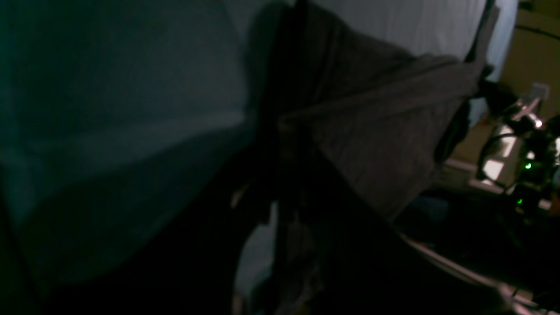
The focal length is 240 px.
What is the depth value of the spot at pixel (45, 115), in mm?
67
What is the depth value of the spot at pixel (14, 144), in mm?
64
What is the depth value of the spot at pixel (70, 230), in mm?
81
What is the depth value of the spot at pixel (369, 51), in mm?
173
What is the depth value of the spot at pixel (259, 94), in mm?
118
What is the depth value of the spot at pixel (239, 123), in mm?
116
